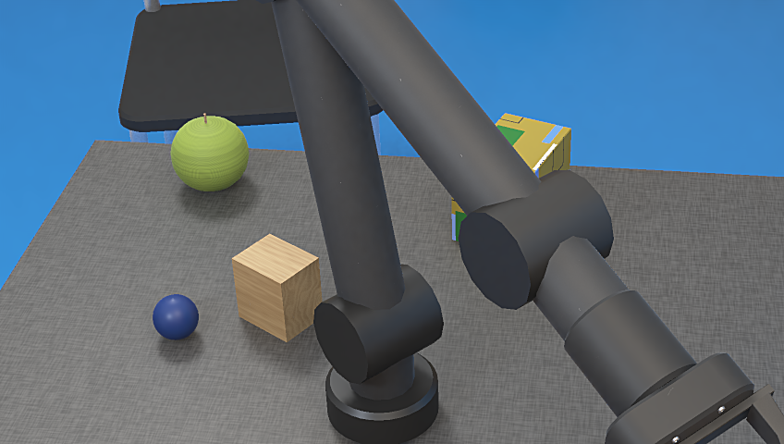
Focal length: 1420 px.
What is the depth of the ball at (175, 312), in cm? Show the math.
Actual span ≈ 3.9 cm
Edges: (175, 294), (175, 339)
Span in pixels = 339 - 294 = 45 px
Depth = focal length × actual span / span in pixels = 1420 × 3.9 / 45 = 123.1 cm
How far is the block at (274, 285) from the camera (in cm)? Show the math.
Actual span ≈ 7.9 cm
Edges: (255, 325), (294, 246)
Span in pixels = √((294 - 255)² + (325 - 246)²) = 88 px
Depth = focal length × actual span / span in pixels = 1420 × 7.9 / 88 = 127.5 cm
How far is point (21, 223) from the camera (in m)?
2.872
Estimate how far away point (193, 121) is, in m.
1.412
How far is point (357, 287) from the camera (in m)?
1.064
